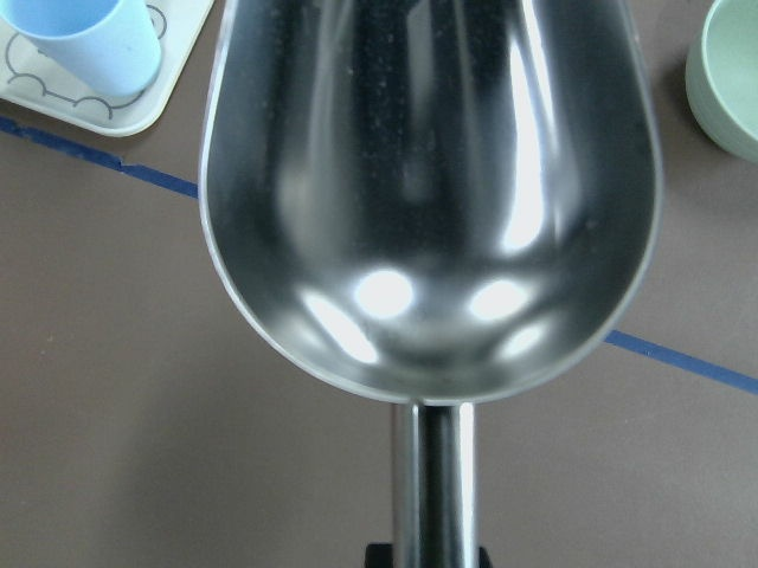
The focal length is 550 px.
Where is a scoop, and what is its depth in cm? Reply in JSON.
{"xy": [430, 172], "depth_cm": 17.5}
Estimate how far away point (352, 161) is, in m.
0.176
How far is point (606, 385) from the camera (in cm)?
36.3
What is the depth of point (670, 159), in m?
0.390
